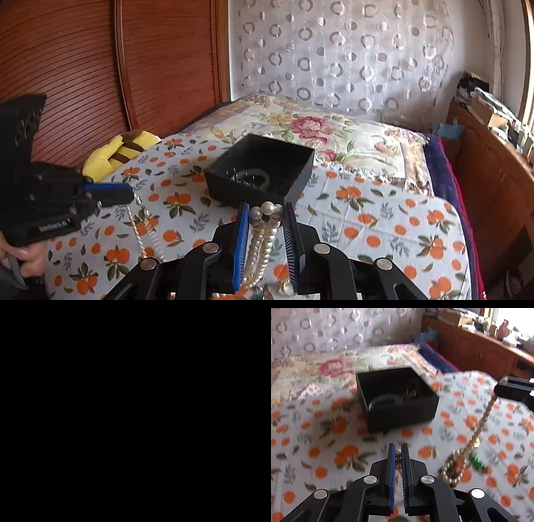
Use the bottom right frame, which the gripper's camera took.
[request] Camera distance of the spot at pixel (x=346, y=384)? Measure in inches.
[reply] around 34.7 inches
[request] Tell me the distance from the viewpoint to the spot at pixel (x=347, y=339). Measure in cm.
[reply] around 184.5 centimetres
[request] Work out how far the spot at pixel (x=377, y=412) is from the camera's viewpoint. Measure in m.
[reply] around 0.242 metres
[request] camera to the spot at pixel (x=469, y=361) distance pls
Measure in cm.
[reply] around 155.9 centimetres
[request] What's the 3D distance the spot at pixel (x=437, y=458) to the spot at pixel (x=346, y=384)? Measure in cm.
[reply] around 78.2 centimetres
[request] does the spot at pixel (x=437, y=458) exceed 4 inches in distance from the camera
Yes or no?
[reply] yes
